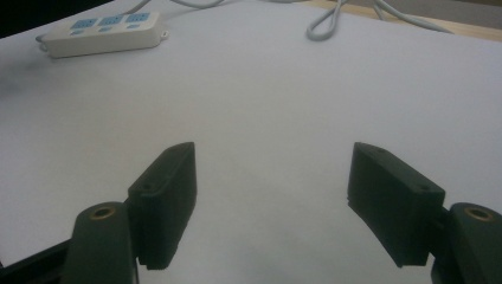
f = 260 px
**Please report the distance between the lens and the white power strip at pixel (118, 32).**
36.3 cm

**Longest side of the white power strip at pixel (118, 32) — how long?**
17.2 cm

